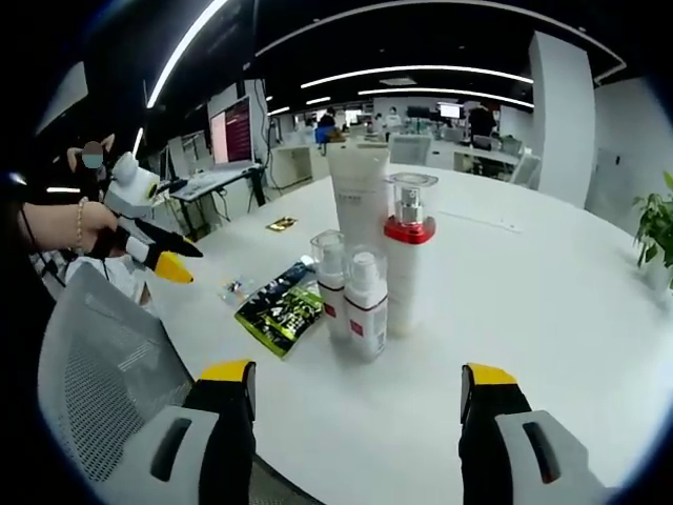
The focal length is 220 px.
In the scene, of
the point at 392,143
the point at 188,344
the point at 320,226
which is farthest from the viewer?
the point at 392,143

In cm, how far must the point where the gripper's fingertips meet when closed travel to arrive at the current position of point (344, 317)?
7.7

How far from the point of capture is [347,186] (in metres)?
0.19

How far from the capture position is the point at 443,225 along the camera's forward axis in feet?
1.49

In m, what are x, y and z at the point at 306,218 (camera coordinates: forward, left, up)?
(0.539, 0.107, 0.109)

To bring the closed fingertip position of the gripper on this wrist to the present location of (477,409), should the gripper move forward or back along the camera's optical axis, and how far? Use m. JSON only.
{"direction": "back", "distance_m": 0.067}

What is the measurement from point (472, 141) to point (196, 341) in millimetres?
3446

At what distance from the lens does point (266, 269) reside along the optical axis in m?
0.37

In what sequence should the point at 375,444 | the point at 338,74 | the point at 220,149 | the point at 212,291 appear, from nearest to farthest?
the point at 375,444 < the point at 212,291 < the point at 220,149 < the point at 338,74

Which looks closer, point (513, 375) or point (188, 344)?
point (513, 375)

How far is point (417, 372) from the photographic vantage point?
0.639ft

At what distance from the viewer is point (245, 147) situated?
59.6cm

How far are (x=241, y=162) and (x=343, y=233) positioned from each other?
0.64 metres

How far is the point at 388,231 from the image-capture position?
178 millimetres

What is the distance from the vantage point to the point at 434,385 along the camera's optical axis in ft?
0.59

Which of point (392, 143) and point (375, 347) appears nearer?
point (375, 347)

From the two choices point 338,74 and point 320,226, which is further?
point 338,74

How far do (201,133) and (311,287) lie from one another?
5.09 meters

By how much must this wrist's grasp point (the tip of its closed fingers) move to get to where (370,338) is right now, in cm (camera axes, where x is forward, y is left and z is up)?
(5.9, -0.7, -1.2)

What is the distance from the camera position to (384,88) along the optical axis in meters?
4.16

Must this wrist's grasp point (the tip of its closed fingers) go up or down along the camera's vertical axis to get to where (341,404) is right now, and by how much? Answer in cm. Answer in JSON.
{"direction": "down", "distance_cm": 7.6}

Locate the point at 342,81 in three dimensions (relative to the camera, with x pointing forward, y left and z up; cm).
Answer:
(405.5, 17.5, 438.4)

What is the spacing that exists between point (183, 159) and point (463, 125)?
5.88m

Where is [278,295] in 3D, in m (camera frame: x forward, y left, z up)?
(0.301, 0.101, -0.047)

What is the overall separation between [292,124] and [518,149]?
4.89 metres

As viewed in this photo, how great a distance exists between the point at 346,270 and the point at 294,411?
14.2cm

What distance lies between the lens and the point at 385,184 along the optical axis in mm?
174
